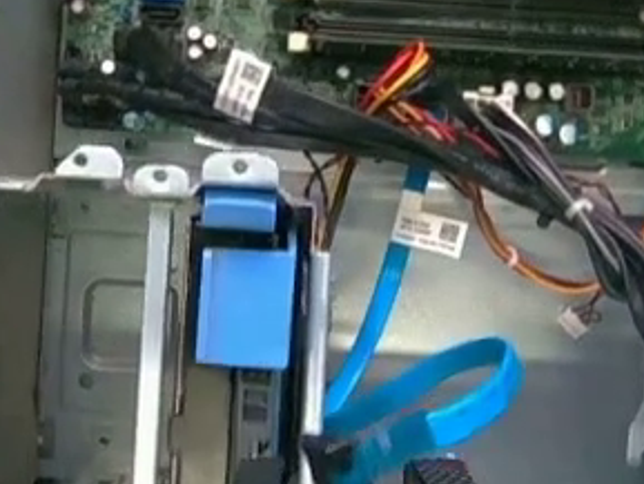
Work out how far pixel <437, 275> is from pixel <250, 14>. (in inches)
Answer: About 5.0 inches
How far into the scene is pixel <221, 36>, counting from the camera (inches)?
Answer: About 13.1 inches
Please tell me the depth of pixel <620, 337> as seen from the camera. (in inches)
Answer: About 14.5 inches
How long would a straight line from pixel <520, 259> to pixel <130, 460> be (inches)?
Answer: About 6.8 inches
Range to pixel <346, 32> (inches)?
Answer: About 12.9 inches
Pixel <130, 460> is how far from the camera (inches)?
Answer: About 14.0 inches
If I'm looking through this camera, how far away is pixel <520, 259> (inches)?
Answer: About 13.6 inches
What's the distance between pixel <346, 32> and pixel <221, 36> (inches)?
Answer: About 1.9 inches
